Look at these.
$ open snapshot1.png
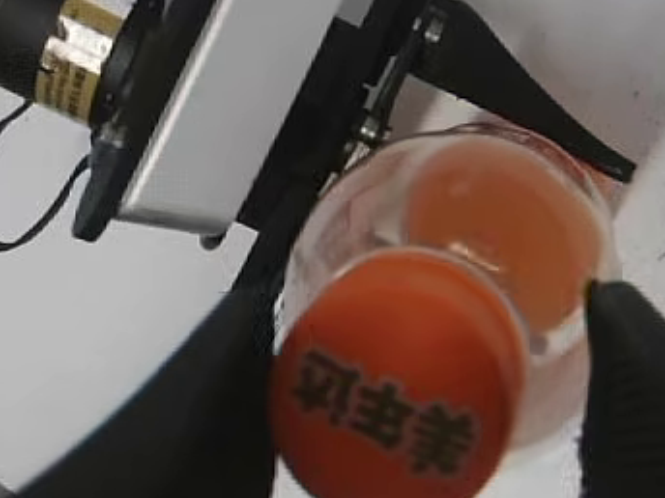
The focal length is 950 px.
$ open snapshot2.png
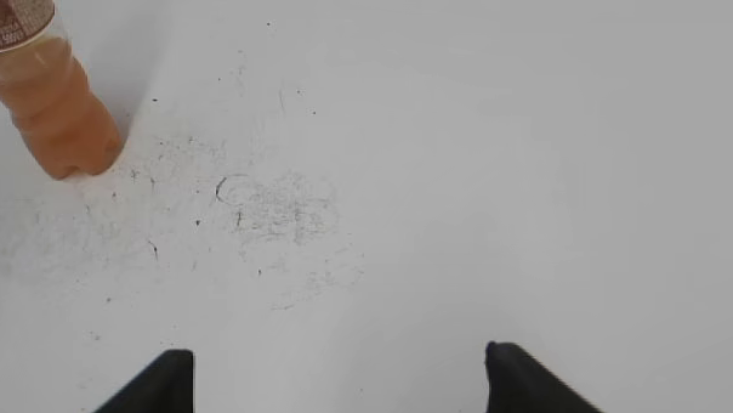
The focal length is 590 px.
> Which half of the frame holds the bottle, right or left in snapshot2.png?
left
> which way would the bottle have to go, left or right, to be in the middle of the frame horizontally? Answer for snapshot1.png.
left
